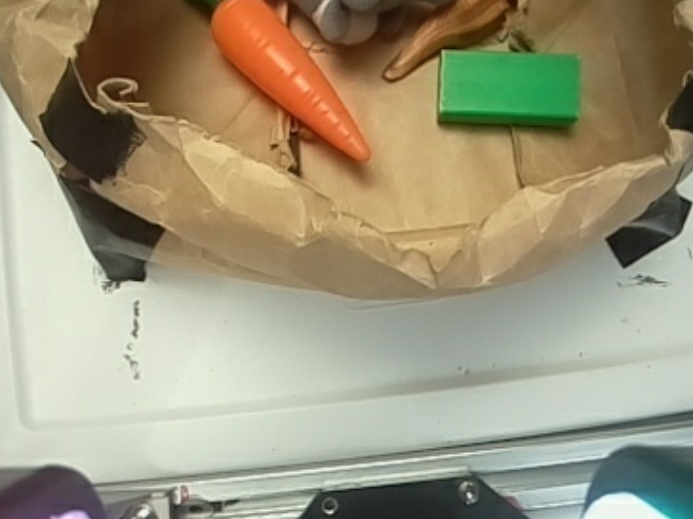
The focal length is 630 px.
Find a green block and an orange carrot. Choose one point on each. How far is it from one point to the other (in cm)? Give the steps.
Green block: pixel (516, 90), depth ≈ 27.0 cm
Orange carrot: pixel (254, 38), depth ≈ 26.5 cm
Offset in the image plane ≈ 11.5 cm
Depth offset = 27.0 - 26.5 = 0.5 cm
Distance = sqrt(offset in the image plane^2 + depth offset^2) = sqrt(11.5^2 + 0.5^2) = 11.5 cm
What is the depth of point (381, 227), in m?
0.281
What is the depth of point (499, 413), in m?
0.273
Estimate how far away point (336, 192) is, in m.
0.283
